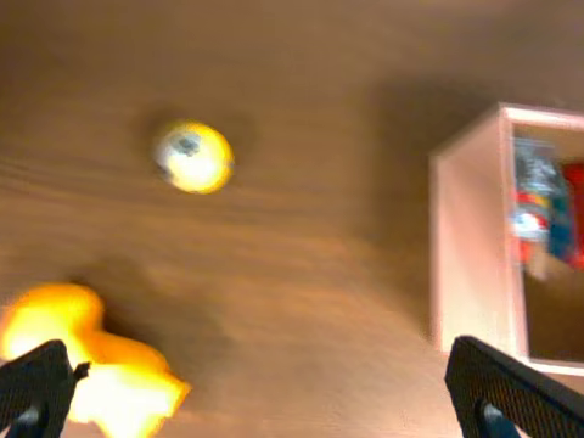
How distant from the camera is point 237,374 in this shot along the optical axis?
0.332m

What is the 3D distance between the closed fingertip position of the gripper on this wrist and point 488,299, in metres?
0.257

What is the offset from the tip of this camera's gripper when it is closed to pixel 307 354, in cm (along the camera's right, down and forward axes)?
(2.0, 8.4, 25.1)

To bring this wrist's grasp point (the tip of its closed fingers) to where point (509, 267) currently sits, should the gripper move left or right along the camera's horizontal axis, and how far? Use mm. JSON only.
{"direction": "right", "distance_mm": 157}

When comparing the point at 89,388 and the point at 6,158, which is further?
the point at 6,158

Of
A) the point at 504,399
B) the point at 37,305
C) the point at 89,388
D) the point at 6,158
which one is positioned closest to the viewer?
the point at 504,399

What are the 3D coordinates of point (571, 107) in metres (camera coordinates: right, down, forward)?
(0.306, -0.122, 0.452)

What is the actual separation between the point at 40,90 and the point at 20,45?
0.055m

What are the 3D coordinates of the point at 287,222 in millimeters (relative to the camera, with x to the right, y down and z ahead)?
(-5, 3, 371)

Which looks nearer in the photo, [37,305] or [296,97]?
[37,305]

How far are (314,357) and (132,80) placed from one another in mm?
314

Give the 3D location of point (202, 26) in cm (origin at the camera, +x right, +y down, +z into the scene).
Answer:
(-9.3, -20.1, 40.5)

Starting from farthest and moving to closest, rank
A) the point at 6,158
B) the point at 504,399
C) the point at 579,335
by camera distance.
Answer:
the point at 579,335, the point at 6,158, the point at 504,399

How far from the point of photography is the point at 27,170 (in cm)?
34.2

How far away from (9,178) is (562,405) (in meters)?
0.410

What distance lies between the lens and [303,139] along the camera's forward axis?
0.393 meters

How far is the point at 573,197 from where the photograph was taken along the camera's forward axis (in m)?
0.384

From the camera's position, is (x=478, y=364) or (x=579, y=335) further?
(x=579, y=335)

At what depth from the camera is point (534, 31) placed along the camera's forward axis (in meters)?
0.470

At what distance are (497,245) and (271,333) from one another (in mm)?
191

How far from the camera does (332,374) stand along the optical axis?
0.345 metres

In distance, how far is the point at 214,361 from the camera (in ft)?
1.088

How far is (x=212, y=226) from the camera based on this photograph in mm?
358

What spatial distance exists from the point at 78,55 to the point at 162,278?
23.8 cm

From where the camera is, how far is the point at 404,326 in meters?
0.366

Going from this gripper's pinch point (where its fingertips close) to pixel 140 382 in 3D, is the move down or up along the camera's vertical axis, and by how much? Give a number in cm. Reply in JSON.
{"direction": "down", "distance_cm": 7.6}

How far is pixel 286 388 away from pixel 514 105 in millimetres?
378
